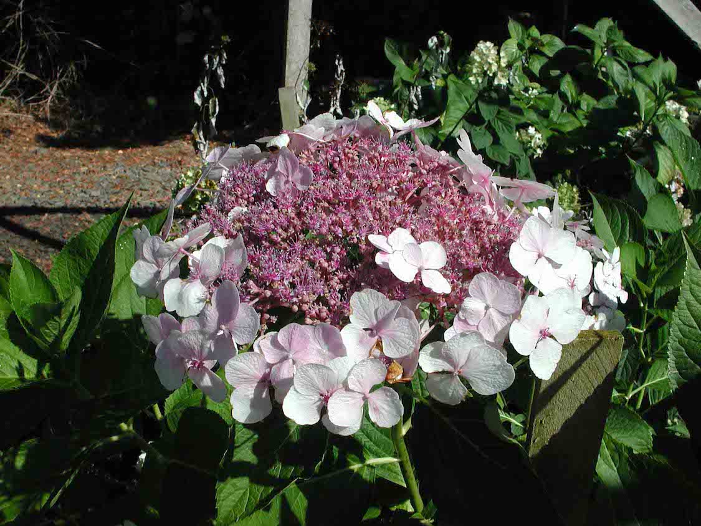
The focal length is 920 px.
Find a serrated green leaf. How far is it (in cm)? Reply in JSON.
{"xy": [28, 284], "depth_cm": 48.2}
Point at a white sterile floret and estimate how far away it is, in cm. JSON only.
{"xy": [465, 366], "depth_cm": 37.3}
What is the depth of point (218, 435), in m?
0.47
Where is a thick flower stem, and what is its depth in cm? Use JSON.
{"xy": [407, 467], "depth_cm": 45.1}
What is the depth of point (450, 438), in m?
0.41
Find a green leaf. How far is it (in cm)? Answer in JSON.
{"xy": [93, 274], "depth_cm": 46.1}
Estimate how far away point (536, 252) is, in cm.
39.5
